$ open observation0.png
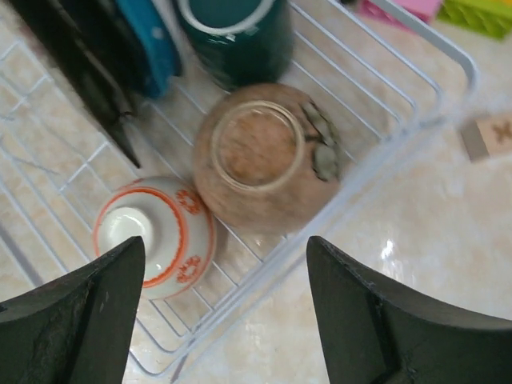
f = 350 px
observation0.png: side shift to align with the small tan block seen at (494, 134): 8.3 in to the right
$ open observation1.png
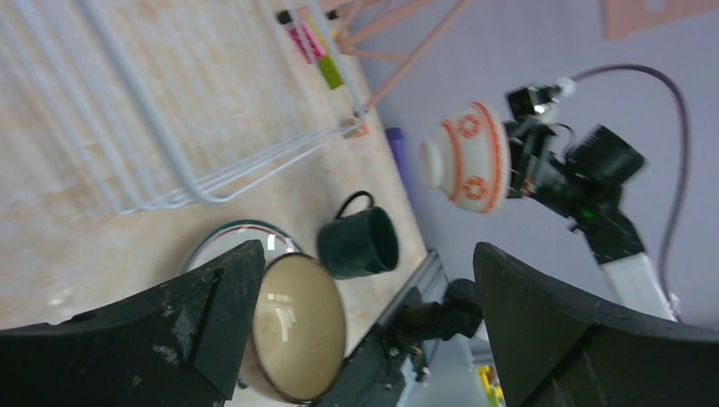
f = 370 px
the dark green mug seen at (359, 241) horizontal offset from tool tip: 0.3 in to the left
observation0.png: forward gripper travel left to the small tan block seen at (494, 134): 5.1 in
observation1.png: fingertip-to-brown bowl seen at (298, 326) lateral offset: 2.7 in to the left
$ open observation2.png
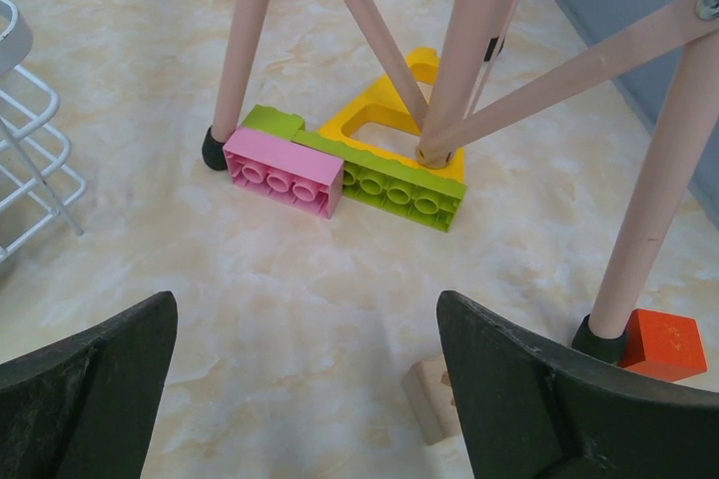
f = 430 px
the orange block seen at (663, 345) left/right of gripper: right
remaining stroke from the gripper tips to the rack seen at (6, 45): 2.6 in
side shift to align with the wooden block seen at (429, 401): 1.9 in to the right
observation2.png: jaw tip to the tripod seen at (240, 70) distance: 4.8 in
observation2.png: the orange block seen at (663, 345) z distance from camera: 7.3 in
